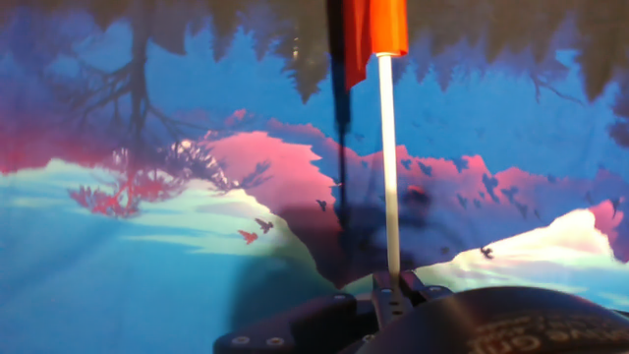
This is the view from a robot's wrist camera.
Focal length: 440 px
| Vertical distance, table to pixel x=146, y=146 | 0.0 centimeters. |
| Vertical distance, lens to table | 43.2 centimeters. |
